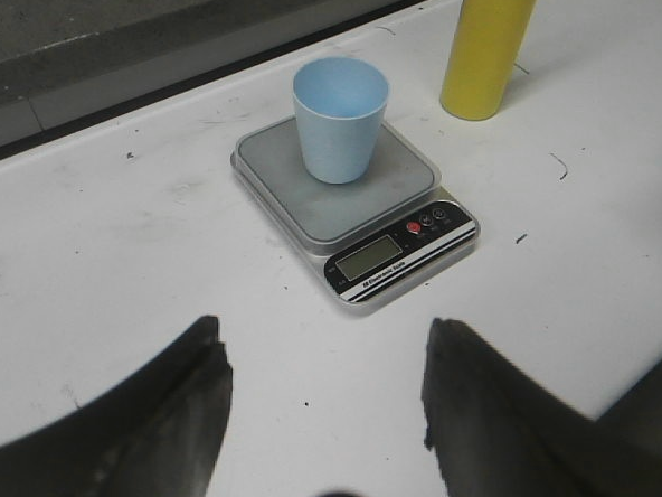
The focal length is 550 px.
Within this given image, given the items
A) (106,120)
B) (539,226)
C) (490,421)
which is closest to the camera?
(490,421)

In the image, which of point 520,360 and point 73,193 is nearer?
point 520,360

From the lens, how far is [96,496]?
0.208 ft

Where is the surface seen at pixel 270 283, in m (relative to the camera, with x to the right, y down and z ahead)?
(-0.050, 0.029, 0.448)

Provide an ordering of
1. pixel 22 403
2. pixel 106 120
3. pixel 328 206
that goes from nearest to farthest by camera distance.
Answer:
pixel 22 403 → pixel 328 206 → pixel 106 120

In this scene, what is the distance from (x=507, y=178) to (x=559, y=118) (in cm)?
11.9

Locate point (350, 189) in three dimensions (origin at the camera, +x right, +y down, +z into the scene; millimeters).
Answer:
(17, -50, 465)

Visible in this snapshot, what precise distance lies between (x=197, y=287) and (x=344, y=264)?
12.1 cm

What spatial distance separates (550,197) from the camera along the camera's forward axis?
0.518 metres

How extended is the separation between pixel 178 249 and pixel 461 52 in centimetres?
32.7

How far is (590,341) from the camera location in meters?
0.427

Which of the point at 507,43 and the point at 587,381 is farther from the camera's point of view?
the point at 507,43

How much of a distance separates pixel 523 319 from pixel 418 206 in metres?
0.126

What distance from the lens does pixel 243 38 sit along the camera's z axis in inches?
23.37

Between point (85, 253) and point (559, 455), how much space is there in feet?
1.494

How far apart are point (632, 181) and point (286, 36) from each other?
0.401 metres

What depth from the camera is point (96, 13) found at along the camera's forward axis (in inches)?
19.78

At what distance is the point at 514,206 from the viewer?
1.672ft

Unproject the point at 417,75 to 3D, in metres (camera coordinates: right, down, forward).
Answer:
(0.100, -0.199, 0.626)

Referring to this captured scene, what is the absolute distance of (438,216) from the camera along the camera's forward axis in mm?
470

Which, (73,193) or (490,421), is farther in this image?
(73,193)

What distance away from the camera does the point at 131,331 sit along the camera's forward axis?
1.377 ft

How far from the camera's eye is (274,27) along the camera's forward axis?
609 millimetres
